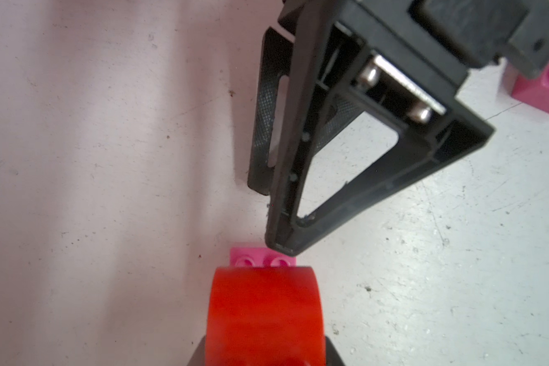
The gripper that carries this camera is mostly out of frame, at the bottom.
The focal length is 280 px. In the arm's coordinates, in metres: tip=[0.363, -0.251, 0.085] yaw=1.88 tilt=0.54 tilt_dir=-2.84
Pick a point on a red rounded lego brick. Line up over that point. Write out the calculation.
Red rounded lego brick: pixel (264, 340)
Spot straight below the gripper: (260, 351)
Offset right in the picture: about 0.001 m
Offset up in the picture: about 0.014 m
Picture right, in the arm's axes = (cos(yaw), sin(yaw)) = (cos(1.88), sin(1.88)) = (-0.304, 0.953)
Picture up, in the arm's axes = (-sin(yaw), cos(yaw)) = (-0.953, -0.304)
Move = offset right * picture right + offset up * picture up = 0.001 * (-0.304, 0.953) + 0.014 * (-0.953, -0.304) = (-0.014, -0.003) m
Target = tip + move = (0.363, -0.251) + (-0.014, -0.003) = (0.349, -0.254) m
Distance to move = sqrt((-0.014)^2 + (-0.003)^2) = 0.014 m
Lined up before moving (within 0.02 m)? 0.014 < 0.02, so yes
